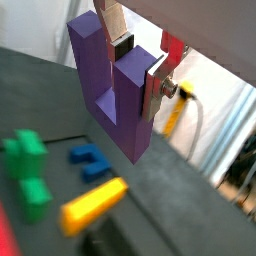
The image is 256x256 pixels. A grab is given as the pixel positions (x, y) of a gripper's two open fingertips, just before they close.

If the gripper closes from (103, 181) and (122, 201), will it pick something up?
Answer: No

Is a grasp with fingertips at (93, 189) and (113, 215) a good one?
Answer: Yes

